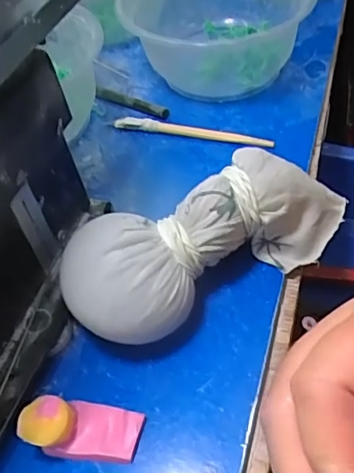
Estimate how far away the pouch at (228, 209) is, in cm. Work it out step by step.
Edge pixels: (71, 314), (326, 186)
True span across the view ≈ 14.1 cm
Span in the image = √((326 - 71)² + (314 - 186)²) = 285 px
Focal length ≈ 520 px
Depth = focal length · true span / span in the image = 520 · 14.1 / 285 = 25.7 cm
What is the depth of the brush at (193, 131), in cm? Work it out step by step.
Edge pixels: (114, 121), (274, 141)
True span across the view ≈ 10.6 cm
Span in the image = √((274 - 114)² + (141 - 121)²) = 161 px
Depth = focal length · true span / span in the image = 520 · 10.6 / 161 = 34.2 cm
